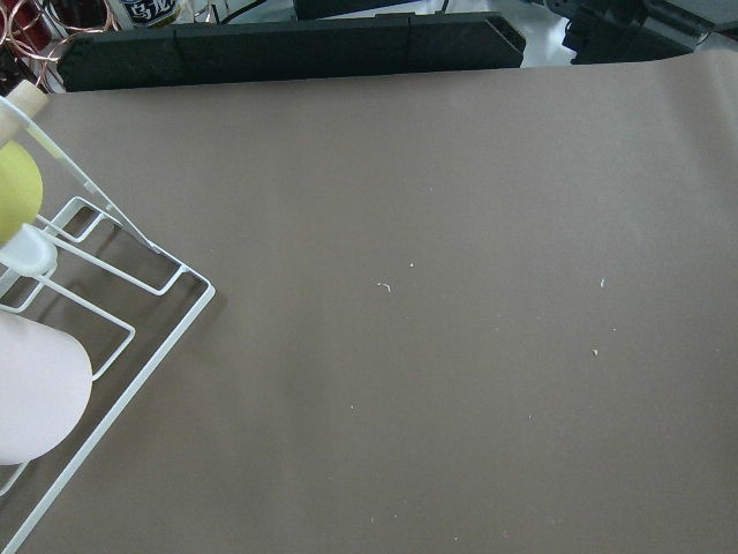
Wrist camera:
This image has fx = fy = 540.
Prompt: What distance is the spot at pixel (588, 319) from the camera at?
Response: 40.2 cm

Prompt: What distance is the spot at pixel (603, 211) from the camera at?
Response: 43.2 cm

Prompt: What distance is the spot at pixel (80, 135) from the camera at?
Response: 43.9 cm

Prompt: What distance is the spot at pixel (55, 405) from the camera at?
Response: 26.7 cm

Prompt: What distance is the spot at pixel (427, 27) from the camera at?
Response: 43.0 cm

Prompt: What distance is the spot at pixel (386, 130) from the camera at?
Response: 45.0 cm

